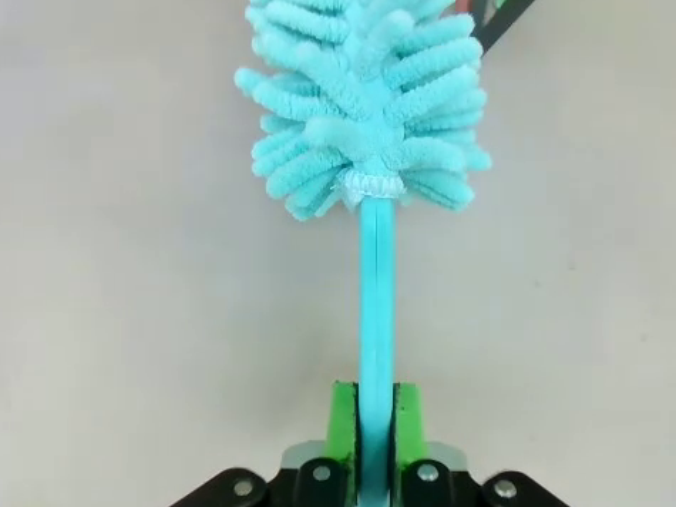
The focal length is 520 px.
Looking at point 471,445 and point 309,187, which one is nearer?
point 309,187

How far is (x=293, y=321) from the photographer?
11.50 inches

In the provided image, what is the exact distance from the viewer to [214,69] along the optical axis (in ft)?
0.93

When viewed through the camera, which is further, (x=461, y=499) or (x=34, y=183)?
(x=34, y=183)

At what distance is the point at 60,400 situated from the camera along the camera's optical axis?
11.15 inches

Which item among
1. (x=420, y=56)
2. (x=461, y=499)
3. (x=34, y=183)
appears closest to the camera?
(x=461, y=499)

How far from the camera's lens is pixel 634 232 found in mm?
306

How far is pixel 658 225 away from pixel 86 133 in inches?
14.86

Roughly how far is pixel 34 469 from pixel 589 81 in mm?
453

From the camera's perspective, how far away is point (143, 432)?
0.945ft

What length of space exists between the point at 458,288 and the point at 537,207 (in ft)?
0.23

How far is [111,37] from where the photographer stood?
0.912 ft

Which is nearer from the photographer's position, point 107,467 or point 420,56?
point 420,56

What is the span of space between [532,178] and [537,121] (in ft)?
0.12

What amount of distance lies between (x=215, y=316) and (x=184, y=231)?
5.2 cm

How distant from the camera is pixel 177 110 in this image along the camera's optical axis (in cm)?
28.3

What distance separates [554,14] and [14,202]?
14.54 inches

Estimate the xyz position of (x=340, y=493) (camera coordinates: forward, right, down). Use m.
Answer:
(0.096, 0.001, 0.048)

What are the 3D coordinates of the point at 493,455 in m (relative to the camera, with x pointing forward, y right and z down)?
(0.304, 0.100, 0.130)

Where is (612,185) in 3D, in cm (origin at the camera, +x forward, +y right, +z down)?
(30.3, 18.1, -4.5)

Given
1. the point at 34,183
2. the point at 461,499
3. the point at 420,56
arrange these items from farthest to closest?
the point at 34,183
the point at 420,56
the point at 461,499

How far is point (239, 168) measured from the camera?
0.941 ft

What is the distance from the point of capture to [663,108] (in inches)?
12.01
